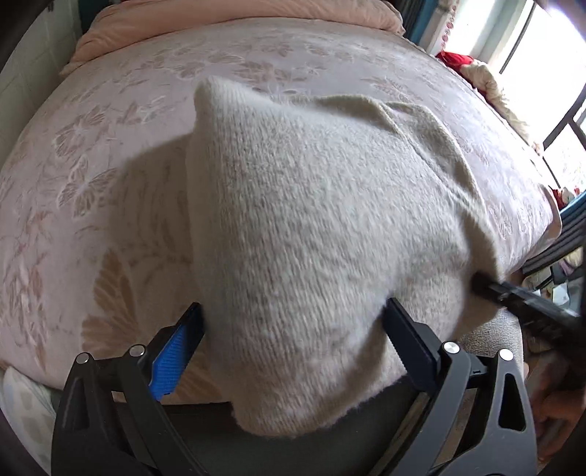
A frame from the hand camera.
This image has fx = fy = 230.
From the viewpoint of this photo, the cream sweater seen at (x=312, y=227) is 4 inches away.
From the lens, the spot at (x=275, y=201) is about 4 inches away.
The vector from the spot at (x=314, y=319) to the spot at (x=117, y=282) has a length of 6 inches.
The z-distance from the camera to the spot at (x=393, y=400) is 6 inches.
The picture puts the spot at (x=330, y=54) at a depth of 16 inches.
The spot at (x=153, y=122) lies at a distance from the spot at (x=275, y=201) of about 10 inches.
From the viewpoint of this photo, the spot at (x=153, y=122) is 9 inches away.
